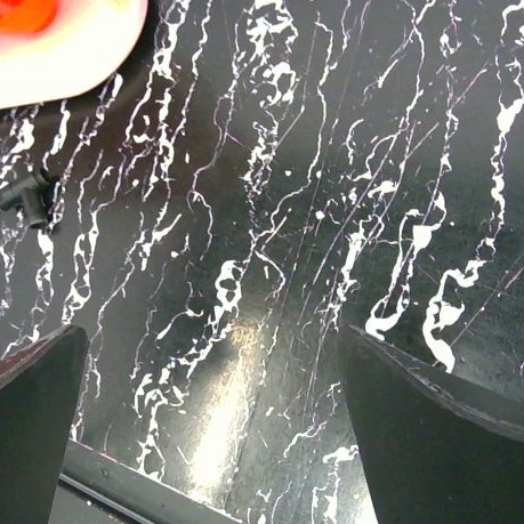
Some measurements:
Along the approach direction, how far is the dark pipe fitting near [26, 191] past the fingertips? (in cm) Digits only.
30.0
Is the dark pipe fitting near [26, 191] left or right of the gripper, and by how much? (in cm) Digits only. Positive means right.
-19.6
